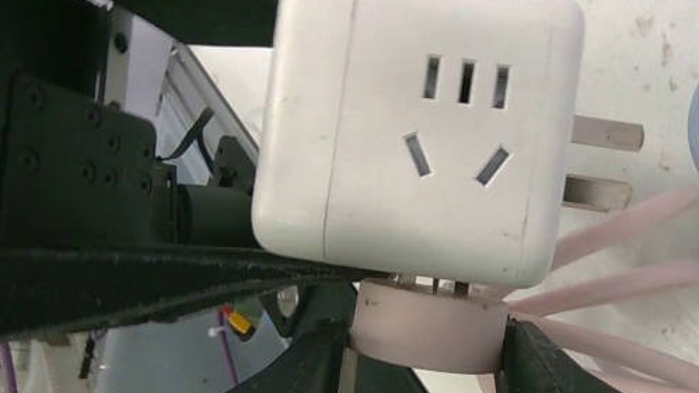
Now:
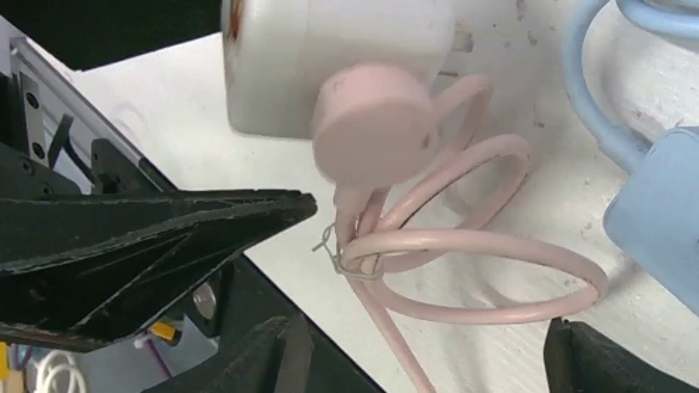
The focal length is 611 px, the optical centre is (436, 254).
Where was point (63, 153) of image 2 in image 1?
[194, 146]
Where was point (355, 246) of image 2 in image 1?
moved
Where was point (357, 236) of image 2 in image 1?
moved
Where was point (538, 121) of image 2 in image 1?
[657, 169]
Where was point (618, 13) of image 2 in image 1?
out of view
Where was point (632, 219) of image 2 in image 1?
out of view
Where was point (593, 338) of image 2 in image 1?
on the gripper
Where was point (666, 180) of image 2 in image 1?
out of view
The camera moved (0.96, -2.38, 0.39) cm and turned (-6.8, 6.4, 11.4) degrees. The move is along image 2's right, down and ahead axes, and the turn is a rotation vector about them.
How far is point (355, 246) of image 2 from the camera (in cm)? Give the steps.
In image 1: it moved, so can't triangulate
Depth by eye ≈ 18.7 cm
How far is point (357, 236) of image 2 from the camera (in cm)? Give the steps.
In image 1: it moved, so can't triangulate
Depth by eye ≈ 18.7 cm
